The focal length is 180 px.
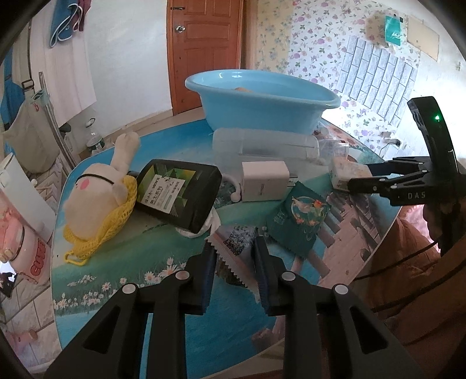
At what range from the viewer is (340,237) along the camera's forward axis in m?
0.158

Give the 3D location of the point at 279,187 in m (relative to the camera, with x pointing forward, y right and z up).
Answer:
(0.171, 0.045, 0.007)

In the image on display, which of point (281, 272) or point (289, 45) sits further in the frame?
point (289, 45)

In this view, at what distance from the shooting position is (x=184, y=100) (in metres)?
1.550

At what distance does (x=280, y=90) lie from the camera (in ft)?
1.083

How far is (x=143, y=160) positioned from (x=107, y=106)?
4.491 feet

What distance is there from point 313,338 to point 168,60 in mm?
1755

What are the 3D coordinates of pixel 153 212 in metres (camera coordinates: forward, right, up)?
(0.144, -0.070, -0.015)

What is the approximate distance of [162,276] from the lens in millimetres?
129

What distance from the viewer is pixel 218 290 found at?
12.5cm

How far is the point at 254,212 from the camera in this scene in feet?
0.582

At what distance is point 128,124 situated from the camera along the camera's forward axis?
129.9cm

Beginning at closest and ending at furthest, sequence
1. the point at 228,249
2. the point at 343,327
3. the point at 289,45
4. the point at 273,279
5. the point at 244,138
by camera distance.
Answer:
the point at 343,327 → the point at 273,279 → the point at 228,249 → the point at 244,138 → the point at 289,45

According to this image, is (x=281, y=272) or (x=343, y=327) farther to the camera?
(x=281, y=272)

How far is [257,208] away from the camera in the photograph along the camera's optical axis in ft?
0.594

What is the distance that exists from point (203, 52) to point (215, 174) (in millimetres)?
1809

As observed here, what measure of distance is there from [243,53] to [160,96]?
1057mm
